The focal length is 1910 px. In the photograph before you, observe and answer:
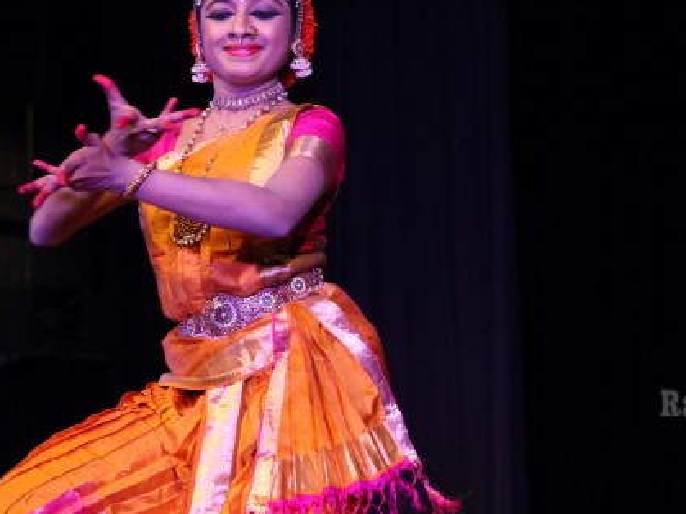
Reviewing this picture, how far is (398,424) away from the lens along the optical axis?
314 cm

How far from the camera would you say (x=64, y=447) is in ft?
10.4

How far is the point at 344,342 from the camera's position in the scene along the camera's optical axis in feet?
10.5

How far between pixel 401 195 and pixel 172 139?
6383 mm

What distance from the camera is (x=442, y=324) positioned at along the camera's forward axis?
31.5 ft

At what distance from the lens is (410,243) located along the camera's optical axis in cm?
972

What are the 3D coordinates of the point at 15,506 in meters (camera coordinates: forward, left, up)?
(3.08, 0.53, -0.41)

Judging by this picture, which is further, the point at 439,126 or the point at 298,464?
the point at 439,126

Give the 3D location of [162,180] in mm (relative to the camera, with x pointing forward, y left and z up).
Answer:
(2888, 273, 116)

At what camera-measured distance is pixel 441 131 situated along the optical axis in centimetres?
967

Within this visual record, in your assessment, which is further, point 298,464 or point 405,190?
point 405,190

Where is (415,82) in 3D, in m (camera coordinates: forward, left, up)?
(9.73, -0.36, 0.88)

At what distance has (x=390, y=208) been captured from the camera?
9.73m

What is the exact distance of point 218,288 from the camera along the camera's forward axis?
3.20 m

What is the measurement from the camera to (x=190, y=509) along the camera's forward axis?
309 cm

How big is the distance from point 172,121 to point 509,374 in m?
6.52

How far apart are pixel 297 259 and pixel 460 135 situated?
6465mm

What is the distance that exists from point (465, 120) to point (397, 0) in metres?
0.72

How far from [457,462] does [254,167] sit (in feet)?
21.2

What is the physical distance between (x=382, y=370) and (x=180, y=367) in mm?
348
